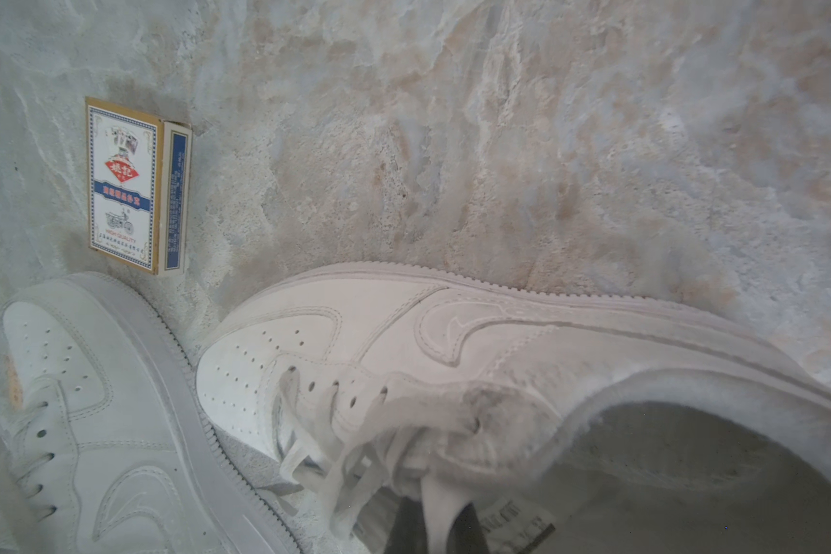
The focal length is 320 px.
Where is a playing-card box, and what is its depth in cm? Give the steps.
Pixel: (131, 187)
Opposite edges: (90, 184), (185, 189)
Apparent size = sqrt((185 - 90)^2 + (189 - 184)^2) = 95 px
Real size ≈ 5.7 cm
Depth = focal length * real size / apparent size = 320 * 5.7 / 95 = 19.2 cm
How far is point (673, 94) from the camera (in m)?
0.134
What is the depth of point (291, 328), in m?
0.155
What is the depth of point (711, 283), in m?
0.143
